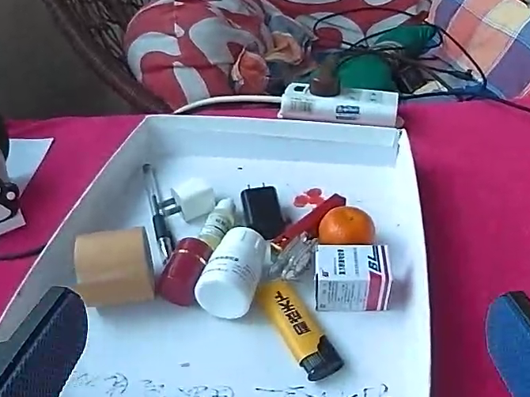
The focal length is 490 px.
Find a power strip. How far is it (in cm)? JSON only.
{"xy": [340, 105], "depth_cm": 51.3}
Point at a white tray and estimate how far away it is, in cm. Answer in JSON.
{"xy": [393, 199], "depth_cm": 41.9}
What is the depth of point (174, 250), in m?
0.335
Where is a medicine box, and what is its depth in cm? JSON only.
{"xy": [355, 277], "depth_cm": 31.0}
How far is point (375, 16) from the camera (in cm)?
86.8
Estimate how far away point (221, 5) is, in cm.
69.6
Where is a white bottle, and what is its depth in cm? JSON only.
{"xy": [232, 274], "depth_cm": 30.8}
